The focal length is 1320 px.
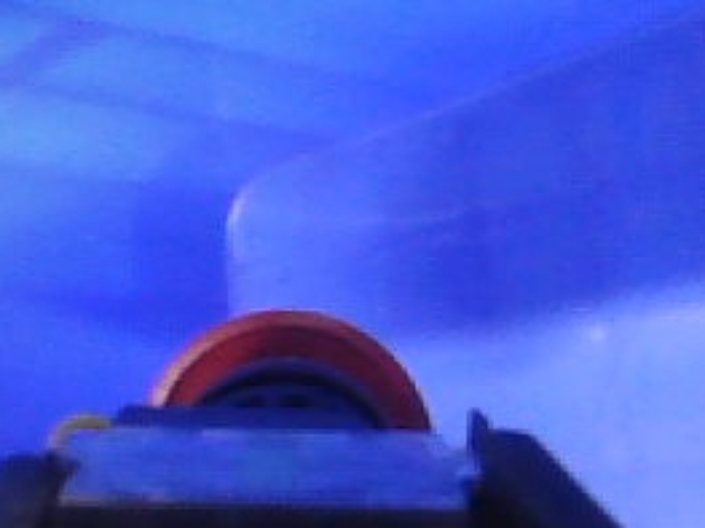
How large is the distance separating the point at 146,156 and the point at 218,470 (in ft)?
0.486

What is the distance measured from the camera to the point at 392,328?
9.62 inches

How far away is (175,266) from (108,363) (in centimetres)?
2.6

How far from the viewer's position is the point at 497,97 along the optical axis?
9.05 inches

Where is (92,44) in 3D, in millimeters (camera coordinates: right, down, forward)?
(-39, -33, 194)

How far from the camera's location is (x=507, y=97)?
0.228 meters

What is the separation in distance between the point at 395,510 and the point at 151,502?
1.9 centimetres

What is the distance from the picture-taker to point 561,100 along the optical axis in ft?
0.723

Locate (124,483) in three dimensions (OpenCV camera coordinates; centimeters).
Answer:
(-1.8, 1.8, 10.7)

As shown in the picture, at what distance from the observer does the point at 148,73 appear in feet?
0.683

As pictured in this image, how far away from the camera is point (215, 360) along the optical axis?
6.34 inches

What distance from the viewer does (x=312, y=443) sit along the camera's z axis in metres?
0.117

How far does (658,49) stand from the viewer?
0.680 ft

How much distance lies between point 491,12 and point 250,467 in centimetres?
10.5

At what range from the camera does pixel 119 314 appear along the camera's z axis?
0.849 ft

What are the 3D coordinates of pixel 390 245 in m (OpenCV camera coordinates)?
(0.007, -0.004, 0.246)
